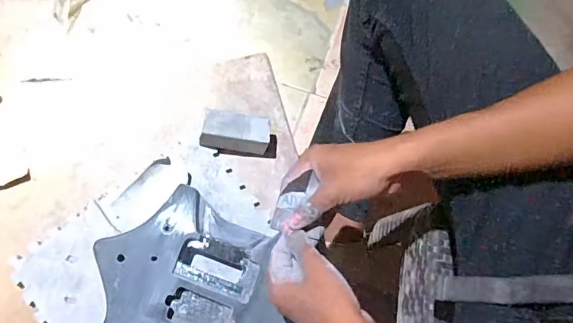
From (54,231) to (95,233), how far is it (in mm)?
57

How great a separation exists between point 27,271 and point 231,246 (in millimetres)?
268

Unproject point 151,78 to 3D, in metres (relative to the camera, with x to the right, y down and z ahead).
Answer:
(-0.350, -0.214, 1.114)

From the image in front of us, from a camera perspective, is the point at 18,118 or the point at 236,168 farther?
the point at 18,118

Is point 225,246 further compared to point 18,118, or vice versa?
point 18,118

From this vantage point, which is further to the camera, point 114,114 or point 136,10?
point 136,10

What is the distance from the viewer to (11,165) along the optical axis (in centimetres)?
59.0

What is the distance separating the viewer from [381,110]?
61.0 centimetres

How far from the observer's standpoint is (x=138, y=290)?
0.508m

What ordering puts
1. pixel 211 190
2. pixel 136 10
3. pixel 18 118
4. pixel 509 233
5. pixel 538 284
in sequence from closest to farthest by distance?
1. pixel 538 284
2. pixel 509 233
3. pixel 211 190
4. pixel 18 118
5. pixel 136 10

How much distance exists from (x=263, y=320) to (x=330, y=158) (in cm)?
20.6

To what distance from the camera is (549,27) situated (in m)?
1.218

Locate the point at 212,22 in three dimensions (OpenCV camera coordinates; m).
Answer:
(-0.202, -0.376, 1.184)

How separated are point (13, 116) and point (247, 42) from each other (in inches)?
24.45

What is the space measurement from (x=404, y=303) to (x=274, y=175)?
23.4 centimetres

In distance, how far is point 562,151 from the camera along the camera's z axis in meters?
0.410

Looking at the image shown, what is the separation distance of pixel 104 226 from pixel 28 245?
104 mm

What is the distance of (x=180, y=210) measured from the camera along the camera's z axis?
0.544m

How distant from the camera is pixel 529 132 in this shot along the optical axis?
0.406 metres

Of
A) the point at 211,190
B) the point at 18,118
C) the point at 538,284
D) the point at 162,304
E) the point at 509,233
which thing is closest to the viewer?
the point at 538,284

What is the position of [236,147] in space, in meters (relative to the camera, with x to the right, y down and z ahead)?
(-0.071, -0.020, 0.608)

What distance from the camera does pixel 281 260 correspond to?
459 millimetres

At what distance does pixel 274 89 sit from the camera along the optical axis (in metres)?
0.666
